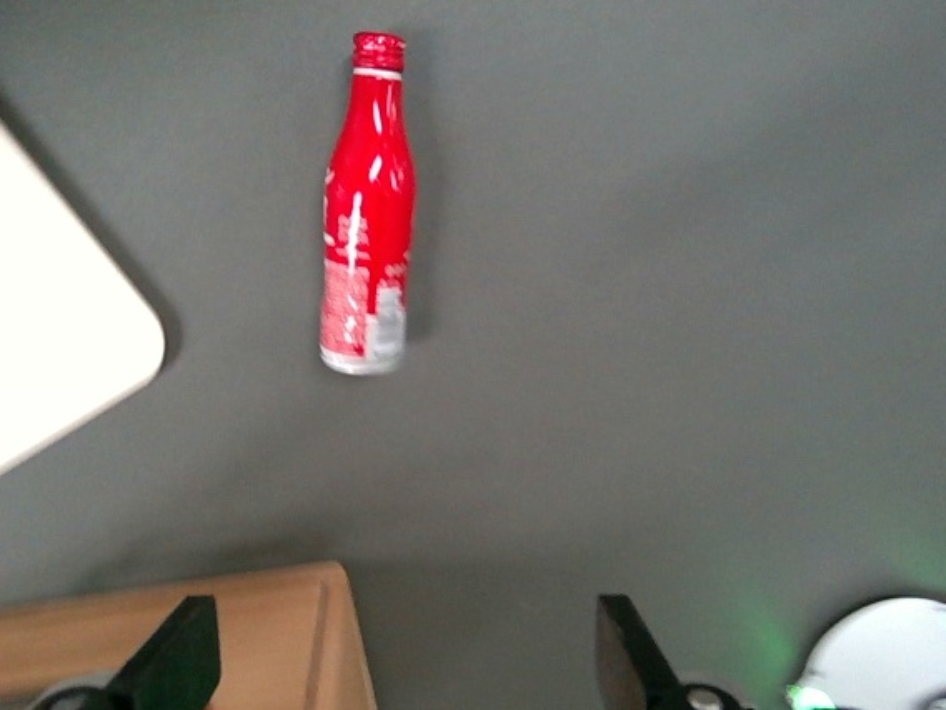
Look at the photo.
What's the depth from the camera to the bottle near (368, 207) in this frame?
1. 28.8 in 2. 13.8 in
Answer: 2. 13.8 in
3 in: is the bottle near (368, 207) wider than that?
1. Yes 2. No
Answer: 2. No
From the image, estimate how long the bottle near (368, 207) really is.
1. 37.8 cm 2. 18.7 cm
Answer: 2. 18.7 cm
